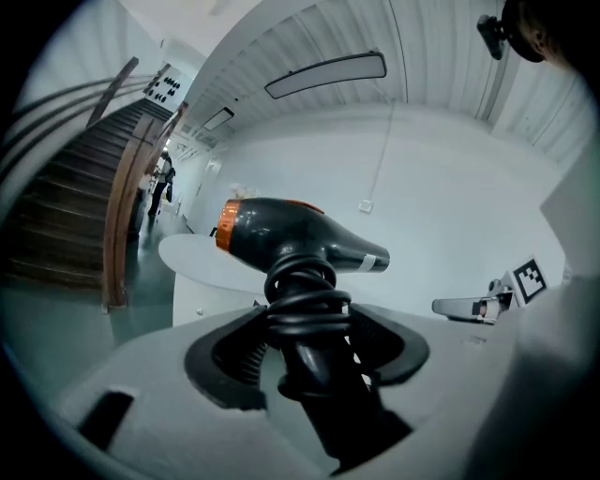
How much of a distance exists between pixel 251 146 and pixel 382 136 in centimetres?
195.6

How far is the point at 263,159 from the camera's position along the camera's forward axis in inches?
69.91

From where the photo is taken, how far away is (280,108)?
1657mm

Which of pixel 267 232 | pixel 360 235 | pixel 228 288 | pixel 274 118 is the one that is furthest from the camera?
pixel 274 118

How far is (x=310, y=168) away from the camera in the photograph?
4.389 feet

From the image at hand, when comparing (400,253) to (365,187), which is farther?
(365,187)

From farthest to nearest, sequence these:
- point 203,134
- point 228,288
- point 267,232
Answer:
point 203,134 → point 228,288 → point 267,232

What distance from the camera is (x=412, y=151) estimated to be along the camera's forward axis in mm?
859

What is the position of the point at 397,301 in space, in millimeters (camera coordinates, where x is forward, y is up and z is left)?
(798, -421, -640)

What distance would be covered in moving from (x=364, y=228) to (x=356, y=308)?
101.2 centimetres

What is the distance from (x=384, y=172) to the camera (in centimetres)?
96.7

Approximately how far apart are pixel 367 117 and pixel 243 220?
170.1 centimetres

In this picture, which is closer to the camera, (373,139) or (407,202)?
(407,202)

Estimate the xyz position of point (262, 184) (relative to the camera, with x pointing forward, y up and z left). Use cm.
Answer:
(168.8, 68.8, 49.6)

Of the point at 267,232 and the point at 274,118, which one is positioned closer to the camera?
the point at 267,232

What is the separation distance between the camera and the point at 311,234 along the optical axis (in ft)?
0.423

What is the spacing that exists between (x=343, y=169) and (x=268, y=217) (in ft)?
4.117

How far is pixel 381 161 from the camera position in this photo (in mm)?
990

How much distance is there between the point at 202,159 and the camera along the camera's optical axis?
3485mm

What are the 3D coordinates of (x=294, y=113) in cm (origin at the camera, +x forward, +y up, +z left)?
(165.5, 180.6, 10.8)

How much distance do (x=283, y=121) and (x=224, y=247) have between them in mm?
2397

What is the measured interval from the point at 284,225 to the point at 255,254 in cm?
3.7

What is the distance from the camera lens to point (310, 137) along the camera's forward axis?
1.408 metres
